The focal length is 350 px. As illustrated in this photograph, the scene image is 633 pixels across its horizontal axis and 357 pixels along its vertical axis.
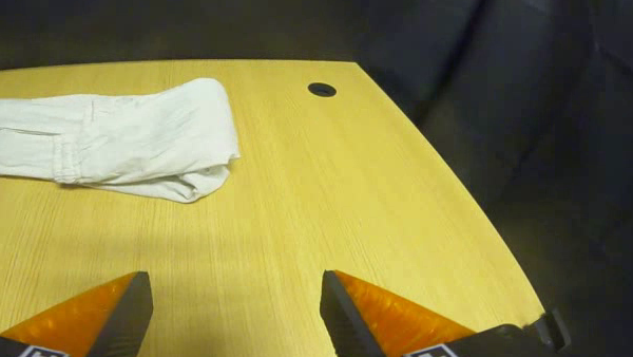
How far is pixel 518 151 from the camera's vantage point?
2.469ft

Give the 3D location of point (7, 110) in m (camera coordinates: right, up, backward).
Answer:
(-0.479, 0.106, -0.354)

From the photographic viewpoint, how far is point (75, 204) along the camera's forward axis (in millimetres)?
327

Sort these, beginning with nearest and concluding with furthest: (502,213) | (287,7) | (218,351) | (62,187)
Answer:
1. (218,351)
2. (62,187)
3. (287,7)
4. (502,213)

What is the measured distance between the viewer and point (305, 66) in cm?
71.8

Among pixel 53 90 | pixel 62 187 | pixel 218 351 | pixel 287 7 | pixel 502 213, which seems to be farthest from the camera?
pixel 502 213

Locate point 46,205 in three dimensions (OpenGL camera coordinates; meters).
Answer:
(-0.317, -0.050, -0.310)

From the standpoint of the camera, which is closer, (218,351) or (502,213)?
(218,351)

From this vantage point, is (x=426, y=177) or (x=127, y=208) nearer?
(x=127, y=208)

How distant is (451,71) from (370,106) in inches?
12.25

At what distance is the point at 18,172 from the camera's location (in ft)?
1.039

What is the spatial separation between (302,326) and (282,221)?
0.145 meters

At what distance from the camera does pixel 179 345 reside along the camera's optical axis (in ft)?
0.822

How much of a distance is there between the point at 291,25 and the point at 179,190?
1.509 feet

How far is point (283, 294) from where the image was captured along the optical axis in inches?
12.62

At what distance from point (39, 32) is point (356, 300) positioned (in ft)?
2.288

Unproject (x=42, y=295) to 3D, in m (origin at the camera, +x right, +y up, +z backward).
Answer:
(-0.254, -0.147, -0.233)

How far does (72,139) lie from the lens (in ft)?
1.203

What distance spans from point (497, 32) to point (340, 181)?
1.922 feet

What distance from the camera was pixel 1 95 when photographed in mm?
402

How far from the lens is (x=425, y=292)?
0.352 m

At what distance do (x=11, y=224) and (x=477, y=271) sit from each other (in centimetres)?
57.1
